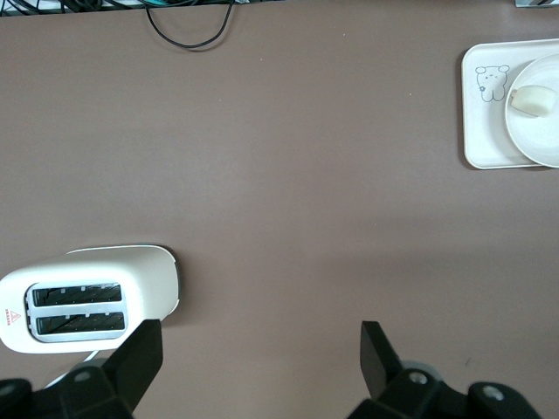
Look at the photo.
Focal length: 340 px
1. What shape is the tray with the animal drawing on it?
It looks rectangular with rounded corners.
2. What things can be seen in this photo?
A white toaster, a tray with a bear-like drawing, a round white plate holding a small pale item, some cables and black gripper parts are in view on and around a brownish surface.
3. From the camera, how far is pixel (241, 77)?
~612 millimeters
4. Estimate how far from the lens the plate at (543, 135) is.
~608 millimeters
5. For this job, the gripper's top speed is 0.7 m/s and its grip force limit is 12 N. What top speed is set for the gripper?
0.7 m/s
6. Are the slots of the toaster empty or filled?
They look empty.
7. Let me check the distance from pixel (483, 330) to the tray at (480, 122).
~386 millimeters
